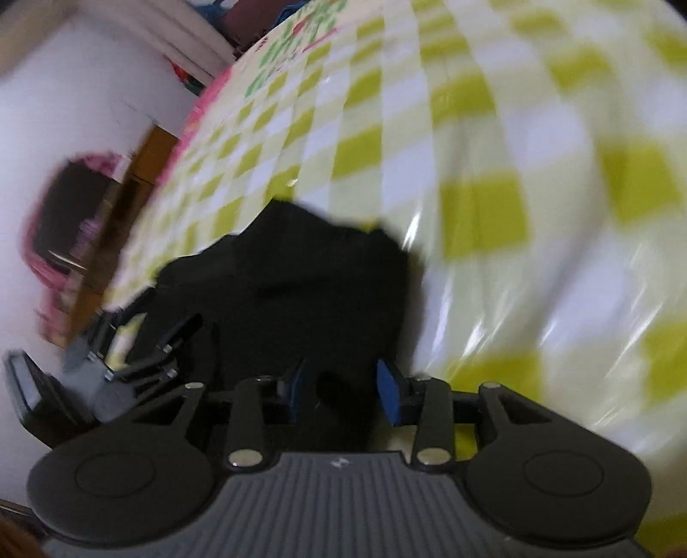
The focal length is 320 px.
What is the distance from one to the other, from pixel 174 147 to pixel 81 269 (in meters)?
0.844

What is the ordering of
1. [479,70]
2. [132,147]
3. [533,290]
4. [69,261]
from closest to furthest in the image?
[533,290], [479,70], [69,261], [132,147]

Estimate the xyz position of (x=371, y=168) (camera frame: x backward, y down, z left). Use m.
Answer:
(-0.261, -0.101, -0.029)

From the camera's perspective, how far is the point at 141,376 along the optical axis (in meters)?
0.219

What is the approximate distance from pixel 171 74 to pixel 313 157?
258.9 centimetres

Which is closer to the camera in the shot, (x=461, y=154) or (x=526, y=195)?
(x=526, y=195)

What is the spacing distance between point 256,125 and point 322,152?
0.270 metres

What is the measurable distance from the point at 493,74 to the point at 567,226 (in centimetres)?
16.3

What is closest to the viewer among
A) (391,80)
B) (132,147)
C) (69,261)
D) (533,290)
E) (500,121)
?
(533,290)

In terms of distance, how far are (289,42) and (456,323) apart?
866 mm

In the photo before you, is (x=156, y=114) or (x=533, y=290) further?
(x=156, y=114)

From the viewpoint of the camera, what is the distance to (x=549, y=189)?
0.148 meters

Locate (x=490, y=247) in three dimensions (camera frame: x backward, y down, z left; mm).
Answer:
(-162, -21, -84)

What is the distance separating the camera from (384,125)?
0.896 ft

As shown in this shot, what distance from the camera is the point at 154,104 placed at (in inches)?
72.34

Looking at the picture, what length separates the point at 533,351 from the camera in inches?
5.15

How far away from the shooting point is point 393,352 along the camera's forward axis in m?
0.154

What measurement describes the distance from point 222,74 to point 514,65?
1.451 m

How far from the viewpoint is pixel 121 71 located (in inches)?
62.12

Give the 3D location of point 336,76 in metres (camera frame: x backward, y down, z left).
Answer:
(-0.387, -0.301, 0.001)

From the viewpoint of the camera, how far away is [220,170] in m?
0.529

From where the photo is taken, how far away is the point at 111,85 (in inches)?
60.56

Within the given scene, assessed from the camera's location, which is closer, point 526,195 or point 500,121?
point 526,195
